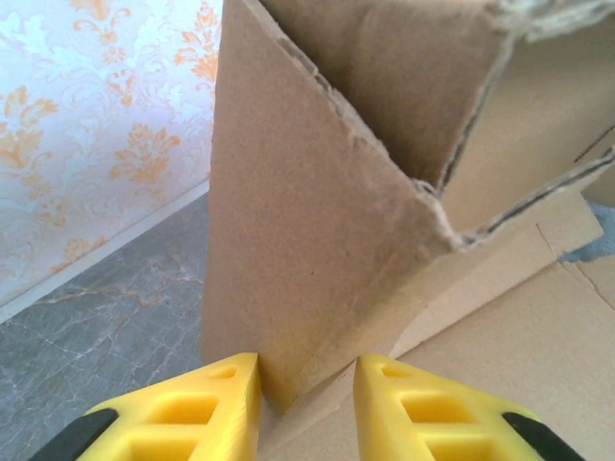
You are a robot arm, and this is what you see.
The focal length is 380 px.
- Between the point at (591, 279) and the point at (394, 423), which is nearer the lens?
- the point at (394, 423)
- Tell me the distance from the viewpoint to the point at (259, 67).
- about 7.0 cm
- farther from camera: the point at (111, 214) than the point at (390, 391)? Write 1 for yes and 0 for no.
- 1
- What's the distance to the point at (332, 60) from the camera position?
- about 6.2 cm
